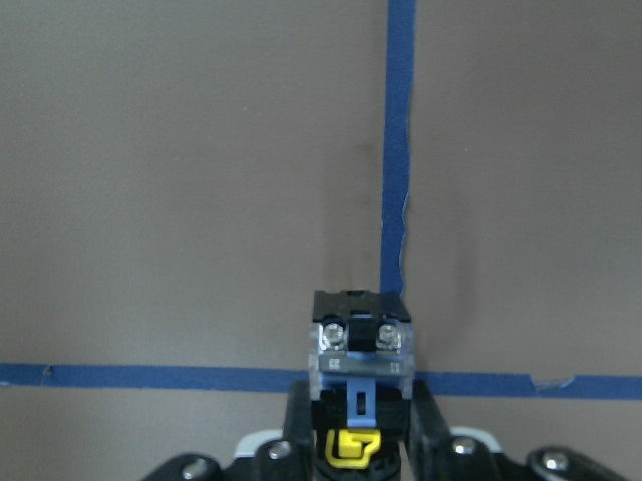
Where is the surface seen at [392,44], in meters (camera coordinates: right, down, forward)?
(0.025, -0.071, 0.167)

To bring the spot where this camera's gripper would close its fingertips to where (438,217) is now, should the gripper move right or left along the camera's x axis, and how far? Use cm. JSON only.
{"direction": "right", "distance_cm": 3.1}

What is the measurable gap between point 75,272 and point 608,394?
214 millimetres

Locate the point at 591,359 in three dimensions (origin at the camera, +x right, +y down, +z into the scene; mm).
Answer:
(103, 45, 178)

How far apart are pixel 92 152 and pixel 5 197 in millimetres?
41

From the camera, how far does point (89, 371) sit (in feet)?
0.625

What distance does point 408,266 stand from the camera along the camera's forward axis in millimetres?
177

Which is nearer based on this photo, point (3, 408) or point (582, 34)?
point (582, 34)

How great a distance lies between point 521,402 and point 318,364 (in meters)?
0.094

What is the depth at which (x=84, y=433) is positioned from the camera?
0.194m

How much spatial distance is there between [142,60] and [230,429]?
0.148 metres

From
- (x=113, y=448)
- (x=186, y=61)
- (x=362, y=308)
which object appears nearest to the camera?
(x=362, y=308)

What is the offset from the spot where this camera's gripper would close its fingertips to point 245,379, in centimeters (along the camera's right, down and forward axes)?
(-4.3, -0.3, 2.6)

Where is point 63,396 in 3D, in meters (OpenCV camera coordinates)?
(-0.107, 0.064, 0.193)

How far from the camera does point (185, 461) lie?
0.105m

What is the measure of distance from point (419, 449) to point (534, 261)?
86 mm

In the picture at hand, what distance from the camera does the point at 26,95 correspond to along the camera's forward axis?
177mm

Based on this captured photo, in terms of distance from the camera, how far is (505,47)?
165mm

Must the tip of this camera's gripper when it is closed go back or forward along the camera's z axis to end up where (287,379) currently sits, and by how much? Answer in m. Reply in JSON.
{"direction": "forward", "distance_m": 0.025}

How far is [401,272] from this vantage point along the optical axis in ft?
0.582

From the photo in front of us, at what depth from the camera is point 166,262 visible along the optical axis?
0.182 m

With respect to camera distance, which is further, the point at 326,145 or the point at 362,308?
the point at 326,145

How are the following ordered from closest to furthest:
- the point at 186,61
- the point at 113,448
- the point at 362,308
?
the point at 362,308 < the point at 186,61 < the point at 113,448

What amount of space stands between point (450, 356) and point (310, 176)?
0.088 m

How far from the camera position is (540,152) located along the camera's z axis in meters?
0.169

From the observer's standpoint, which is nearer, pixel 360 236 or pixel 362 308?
pixel 362 308

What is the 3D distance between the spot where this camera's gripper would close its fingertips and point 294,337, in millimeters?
38
